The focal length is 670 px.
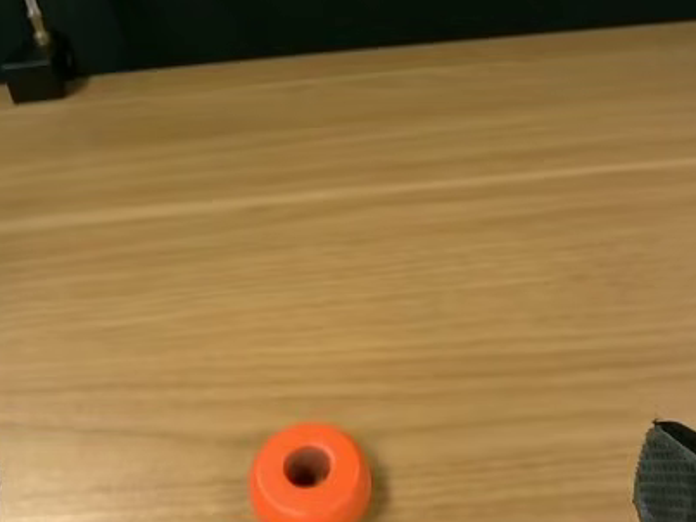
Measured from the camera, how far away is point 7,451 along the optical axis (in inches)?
10.97

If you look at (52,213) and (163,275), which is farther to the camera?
(52,213)

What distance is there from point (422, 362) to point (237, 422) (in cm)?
8.6

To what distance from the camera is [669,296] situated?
33.2 cm

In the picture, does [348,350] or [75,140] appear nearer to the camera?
[348,350]

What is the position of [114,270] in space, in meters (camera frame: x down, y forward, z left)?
(0.005, 0.369, 0.130)

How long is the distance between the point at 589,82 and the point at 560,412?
327mm

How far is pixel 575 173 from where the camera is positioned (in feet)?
1.38

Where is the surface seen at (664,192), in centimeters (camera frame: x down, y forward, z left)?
(-4.0, 39.9, -18.5)

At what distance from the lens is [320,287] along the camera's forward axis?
34.9 cm

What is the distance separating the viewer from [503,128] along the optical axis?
0.47 meters

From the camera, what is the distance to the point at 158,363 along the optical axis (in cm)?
31.3

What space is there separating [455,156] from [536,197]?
0.220 ft

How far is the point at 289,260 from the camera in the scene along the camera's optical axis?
36.8 centimetres

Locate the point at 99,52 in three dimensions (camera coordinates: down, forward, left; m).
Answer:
(-0.226, 0.700, 0.270)

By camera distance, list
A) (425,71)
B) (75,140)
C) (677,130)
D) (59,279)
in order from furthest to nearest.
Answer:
(425,71)
(75,140)
(677,130)
(59,279)

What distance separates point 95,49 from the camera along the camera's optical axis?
69.7cm

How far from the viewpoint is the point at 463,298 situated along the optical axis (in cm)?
33.8

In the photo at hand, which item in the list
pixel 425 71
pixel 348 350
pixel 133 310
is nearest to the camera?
pixel 348 350

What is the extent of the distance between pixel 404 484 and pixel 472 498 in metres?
0.03

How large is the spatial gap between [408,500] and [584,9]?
0.58 m

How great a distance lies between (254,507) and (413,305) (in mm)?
133
